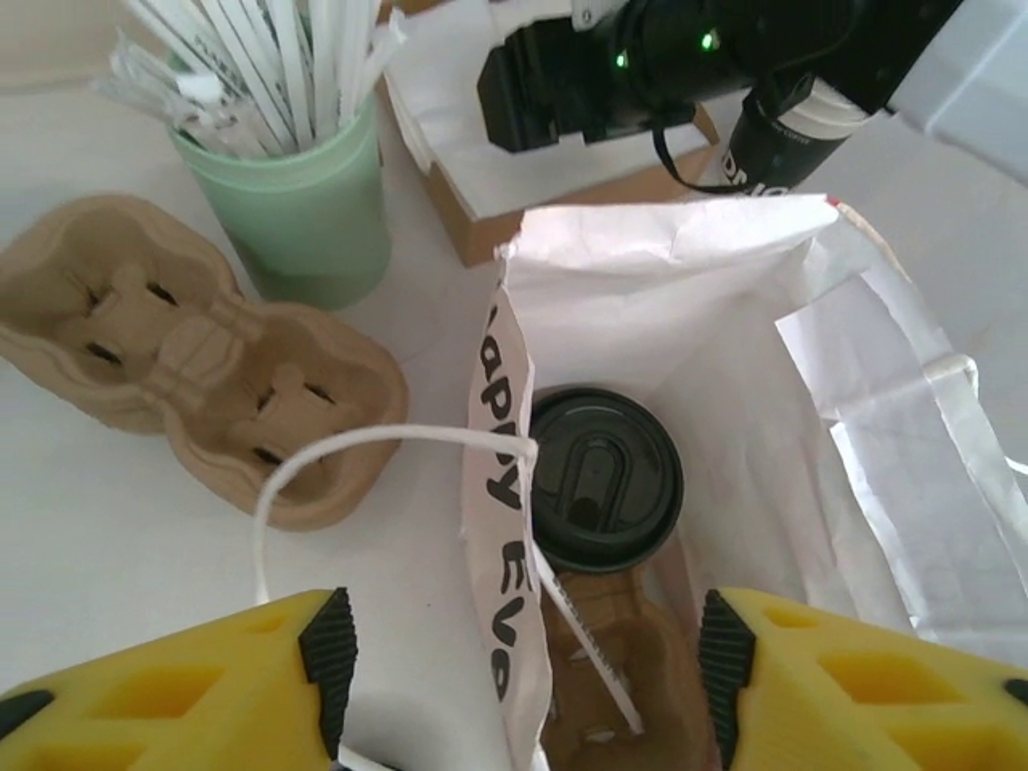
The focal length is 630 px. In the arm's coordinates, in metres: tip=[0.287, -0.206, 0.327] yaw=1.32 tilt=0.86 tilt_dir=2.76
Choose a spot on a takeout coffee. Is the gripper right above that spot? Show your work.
Takeout coffee: pixel (603, 477)
Going straight down, the gripper lands at: (483, 633)
Error right in the picture: about 0.063 m
Error up in the picture: about 0.070 m
Picture right, in the arm's axes = (cos(yaw), sin(yaw)) = (cos(1.32), sin(1.32)) = (0.248, 0.969)
Picture up, in the arm's axes = (-sin(yaw), cos(yaw)) = (-0.969, 0.248)
Move = error right * picture right + error up * picture up = 0.063 * (0.248, 0.969) + 0.070 * (-0.969, 0.248) = (-0.052, 0.078) m
Goal = tip + move = (0.287, -0.206) + (-0.052, 0.078) = (0.235, -0.128) m
Length of the move = sqrt((-0.052)^2 + 0.078^2) = 0.094 m
Lined up (within 0.02 m)? 0.094 >= 0.02, so no
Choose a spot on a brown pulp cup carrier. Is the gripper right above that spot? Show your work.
Brown pulp cup carrier: pixel (193, 362)
Going straight down, the gripper lands at: (483, 633)
Error right in the picture: about -0.138 m
Error up in the picture: about 0.131 m
Picture right, in the arm's axes = (cos(yaw), sin(yaw)) = (cos(1.32), sin(1.32)) = (0.248, 0.969)
Picture up, in the arm's axes = (-sin(yaw), cos(yaw)) = (-0.969, 0.248)
Move = error right * picture right + error up * picture up = -0.138 * (0.248, 0.969) + 0.131 * (-0.969, 0.248) = (-0.161, -0.101) m
Goal = tip + move = (0.287, -0.206) + (-0.161, -0.101) = (0.126, -0.307) m
Length of the move = sqrt((-0.161)^2 + (-0.101)^2) = 0.190 m
Lined up (within 0.02 m)? 0.190 >= 0.02, so no
